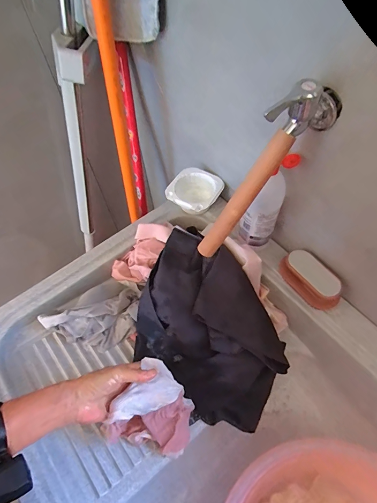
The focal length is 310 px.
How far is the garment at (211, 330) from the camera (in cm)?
52.4
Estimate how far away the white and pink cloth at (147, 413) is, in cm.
45.2
